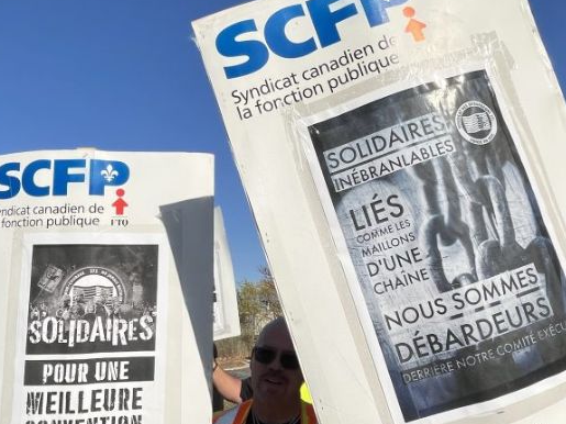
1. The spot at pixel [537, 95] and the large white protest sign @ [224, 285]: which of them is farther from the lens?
the large white protest sign @ [224, 285]
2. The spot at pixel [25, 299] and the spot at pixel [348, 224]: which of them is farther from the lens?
the spot at pixel [25, 299]
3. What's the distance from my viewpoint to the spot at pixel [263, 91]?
1.53 m
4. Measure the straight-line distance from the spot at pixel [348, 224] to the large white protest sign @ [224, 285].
1.67 m
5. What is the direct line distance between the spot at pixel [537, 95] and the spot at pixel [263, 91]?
0.62 m
